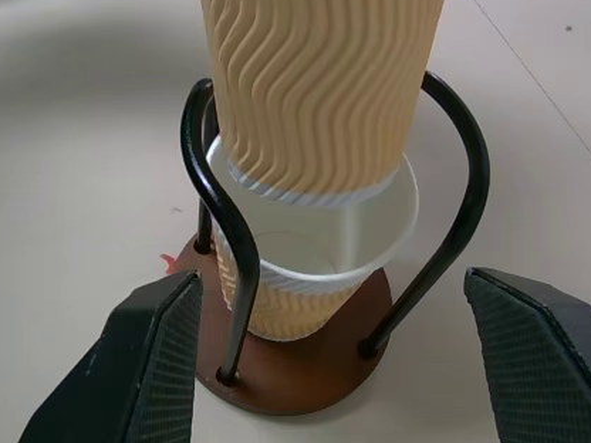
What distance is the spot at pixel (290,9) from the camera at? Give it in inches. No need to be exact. 4 inches.
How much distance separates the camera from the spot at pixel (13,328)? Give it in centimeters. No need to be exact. 23 centimeters.
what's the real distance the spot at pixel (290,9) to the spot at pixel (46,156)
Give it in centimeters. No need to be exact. 22 centimeters.
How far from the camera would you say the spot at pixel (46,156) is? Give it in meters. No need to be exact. 0.28 meters.
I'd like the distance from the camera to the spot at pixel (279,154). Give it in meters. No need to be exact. 0.14 meters.
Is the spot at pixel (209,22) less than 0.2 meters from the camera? Yes.
